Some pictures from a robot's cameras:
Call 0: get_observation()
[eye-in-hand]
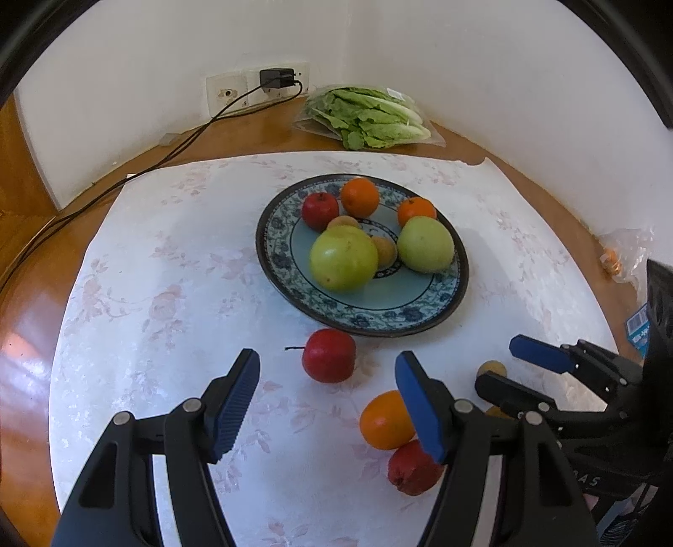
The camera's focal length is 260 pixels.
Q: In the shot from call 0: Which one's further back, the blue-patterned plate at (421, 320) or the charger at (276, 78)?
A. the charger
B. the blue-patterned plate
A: A
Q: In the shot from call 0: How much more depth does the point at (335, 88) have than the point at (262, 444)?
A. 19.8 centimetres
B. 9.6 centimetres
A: A
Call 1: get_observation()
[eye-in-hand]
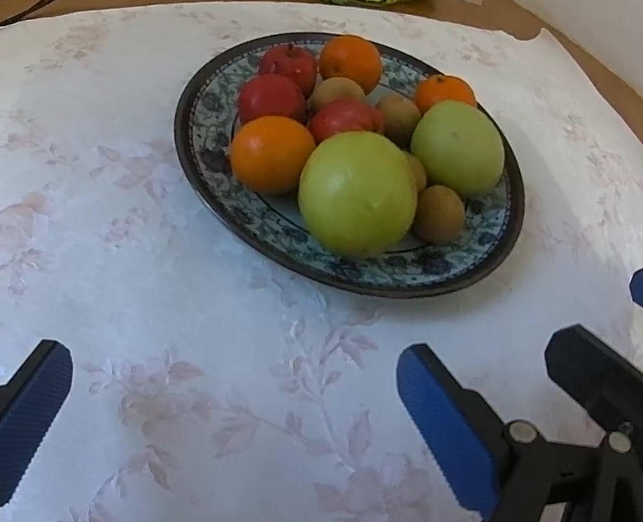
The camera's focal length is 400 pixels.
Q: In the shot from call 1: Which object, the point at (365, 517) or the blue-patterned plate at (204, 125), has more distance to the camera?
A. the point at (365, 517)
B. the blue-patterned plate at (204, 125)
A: B
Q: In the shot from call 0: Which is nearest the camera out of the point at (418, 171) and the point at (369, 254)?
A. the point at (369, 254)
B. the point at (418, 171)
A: A
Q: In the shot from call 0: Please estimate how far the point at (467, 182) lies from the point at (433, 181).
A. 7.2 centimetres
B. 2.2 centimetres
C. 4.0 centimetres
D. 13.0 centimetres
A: A
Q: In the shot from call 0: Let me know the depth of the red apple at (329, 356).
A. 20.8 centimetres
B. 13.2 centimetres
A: B
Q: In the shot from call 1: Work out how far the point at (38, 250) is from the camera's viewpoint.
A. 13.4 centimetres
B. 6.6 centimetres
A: A
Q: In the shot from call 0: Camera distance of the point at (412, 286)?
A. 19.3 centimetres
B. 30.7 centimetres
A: A
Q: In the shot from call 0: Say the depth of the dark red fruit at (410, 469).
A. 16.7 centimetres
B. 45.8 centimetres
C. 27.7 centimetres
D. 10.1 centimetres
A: D
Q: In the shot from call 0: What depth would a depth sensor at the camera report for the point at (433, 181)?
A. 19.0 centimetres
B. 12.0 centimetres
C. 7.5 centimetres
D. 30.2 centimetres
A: D
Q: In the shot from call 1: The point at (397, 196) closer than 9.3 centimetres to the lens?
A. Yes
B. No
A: B
